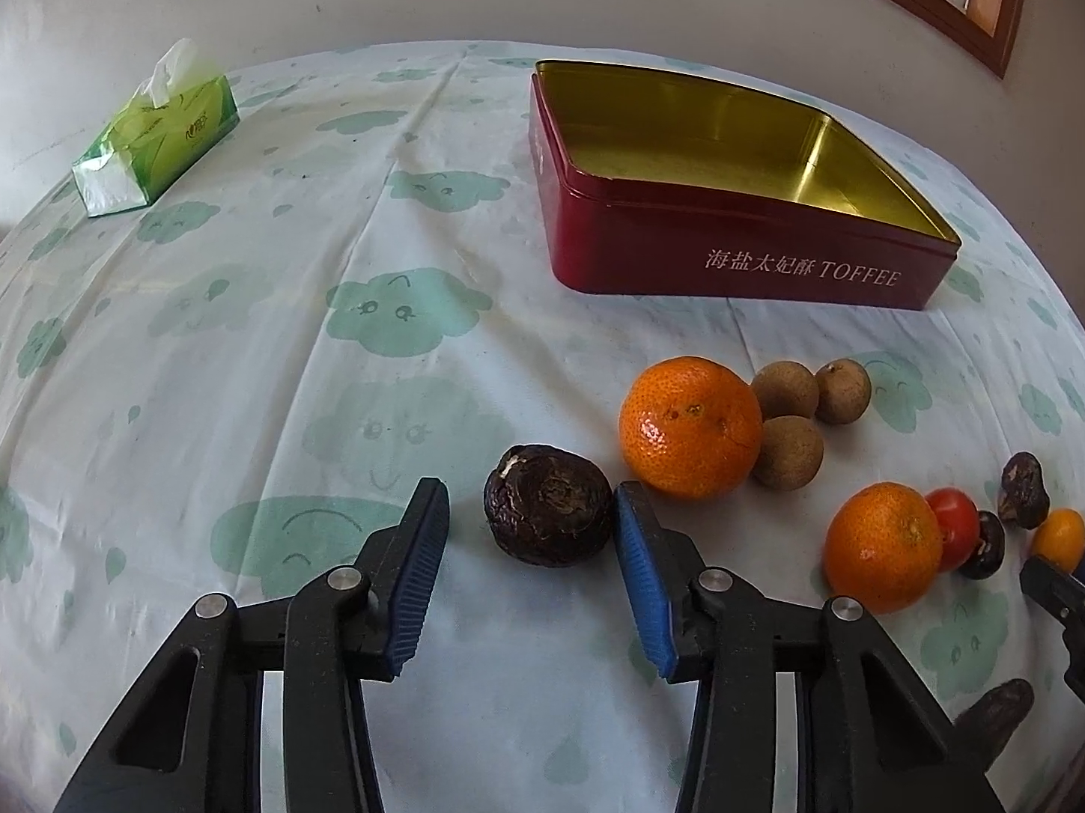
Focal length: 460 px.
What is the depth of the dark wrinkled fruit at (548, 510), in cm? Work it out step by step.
Physical size ≈ 3.0 cm
Edges: (548, 445), (548, 566)
Apparent size = 566 − 445 = 121 px
Distance = focal length × physical size ÷ apparent size = 460 × 3.0 ÷ 121 = 11.4 cm
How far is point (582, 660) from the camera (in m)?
0.101
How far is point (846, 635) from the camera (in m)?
0.055
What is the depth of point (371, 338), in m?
0.163
